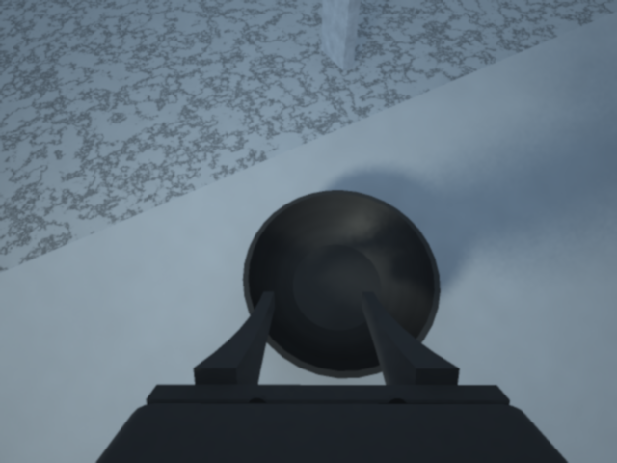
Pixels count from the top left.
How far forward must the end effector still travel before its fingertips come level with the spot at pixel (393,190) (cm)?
7.9 centimetres.
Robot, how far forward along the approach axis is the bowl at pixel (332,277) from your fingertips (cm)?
3.1 centimetres.
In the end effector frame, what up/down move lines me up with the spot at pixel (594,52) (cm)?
Up by 18.9 centimetres.
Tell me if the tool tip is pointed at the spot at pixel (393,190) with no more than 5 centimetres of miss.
No.
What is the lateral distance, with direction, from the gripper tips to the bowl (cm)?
Right by 1.0 centimetres.
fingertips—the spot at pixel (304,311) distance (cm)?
2.5 centimetres.
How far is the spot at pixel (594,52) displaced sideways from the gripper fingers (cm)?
Right by 29.2 centimetres.
